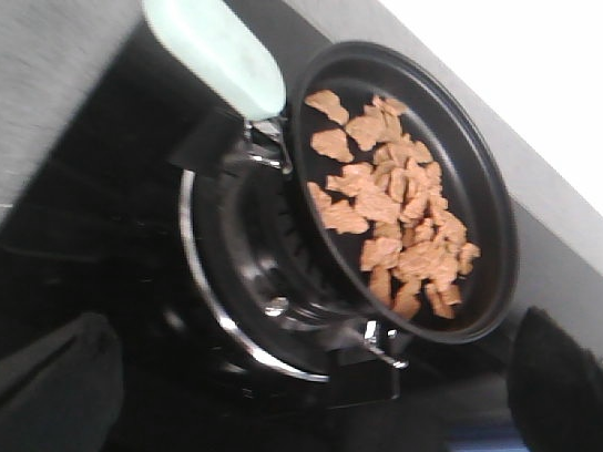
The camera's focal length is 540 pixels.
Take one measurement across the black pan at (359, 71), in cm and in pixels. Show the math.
Real span ≈ 15.8 cm
Edges: (330, 46), (476, 338)
Span in the image = √((476 − 330)² + (338 − 46)²) = 326 px
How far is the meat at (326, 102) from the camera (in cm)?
30.3
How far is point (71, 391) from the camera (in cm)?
8.0
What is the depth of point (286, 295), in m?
0.288
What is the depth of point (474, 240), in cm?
32.5
